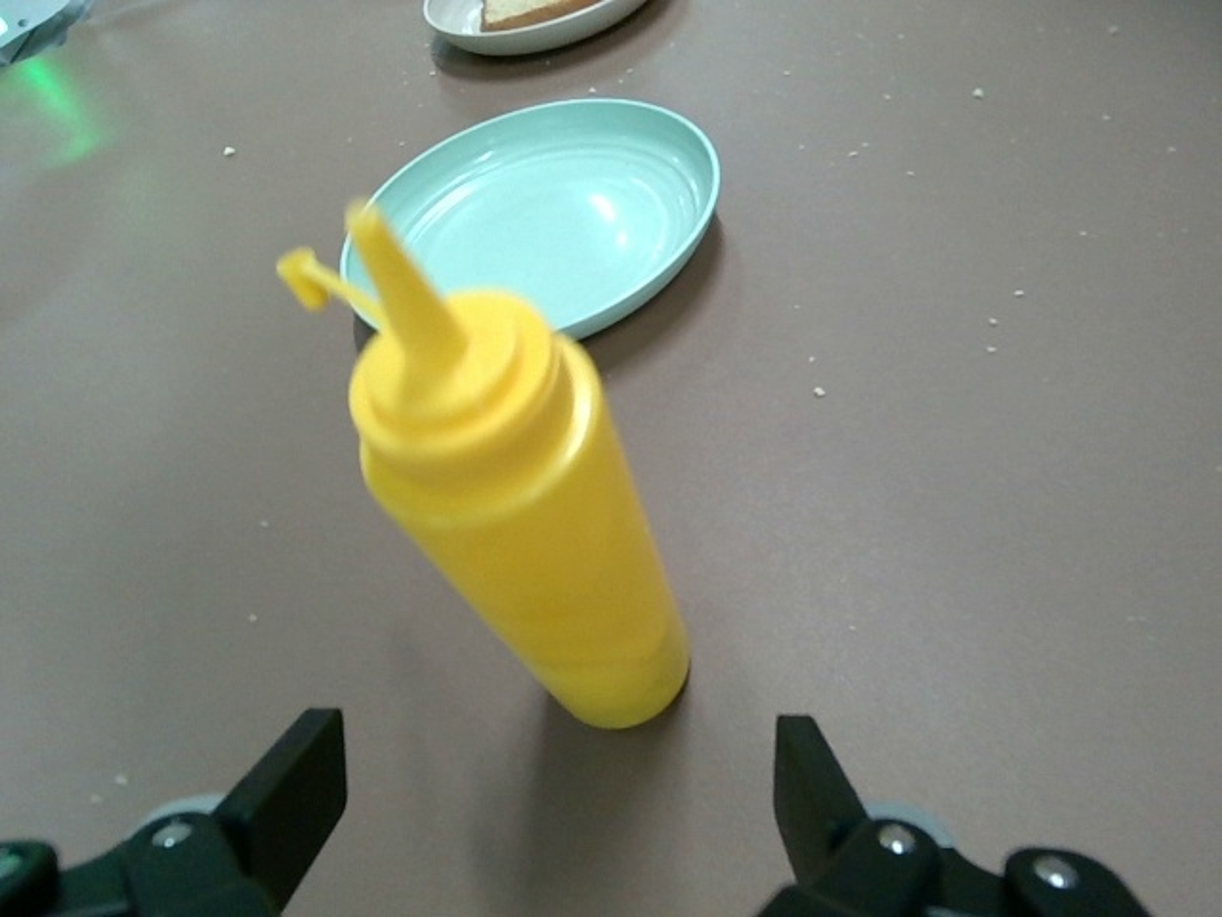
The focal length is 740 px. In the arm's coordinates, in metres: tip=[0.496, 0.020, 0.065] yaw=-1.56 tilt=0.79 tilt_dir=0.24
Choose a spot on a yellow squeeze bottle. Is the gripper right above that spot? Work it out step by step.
Yellow squeeze bottle: pixel (489, 444)
Spot straight below the gripper: (633, 800)
Error right in the picture ≈ 0.008 m, after correcting for the viewing angle (in raw pixels, the point is left of the landing spot)
Error up in the picture ≈ 0.022 m
Picture right, in the arm's axes = (cos(yaw), sin(yaw)) = (cos(-1.56), sin(-1.56)) = (0.011, -1.000)
Picture up, in the arm's axes = (-sin(yaw), cos(yaw)) = (1.000, 0.011)
Move = error right × picture right + error up × picture up = 0.008 × (0.011, -1.000) + 0.022 × (1.000, 0.011) = (0.022, -0.008) m
Target = tip + move = (0.496, 0.020) + (0.022, -0.008) = (0.518, 0.012) m
Distance to move = √(0.022² + (-0.008)²) = 0.023 m
Lined up (within 0.02 m)? 0.023 ≥ 0.02, so no
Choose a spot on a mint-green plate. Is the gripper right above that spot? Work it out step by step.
Mint-green plate: pixel (569, 205)
Spot straight below the gripper: (633, 800)
Error right in the picture ≈ -0.024 m
Error up in the picture ≈ 0.301 m
Picture right, in the arm's axes = (cos(yaw), sin(yaw)) = (cos(-1.56), sin(-1.56)) = (0.011, -1.000)
Picture up, in the arm's axes = (-sin(yaw), cos(yaw)) = (1.000, 0.011)
Move = error right × picture right + error up × picture up = -0.024 × (0.011, -1.000) + 0.301 × (1.000, 0.011) = (0.301, 0.027) m
Target = tip + move = (0.496, 0.020) + (0.301, 0.027) = (0.797, 0.047) m
Distance to move = √(0.301² + 0.027²) = 0.302 m
Lined up (within 0.02 m)? 0.302 ≥ 0.02, so no
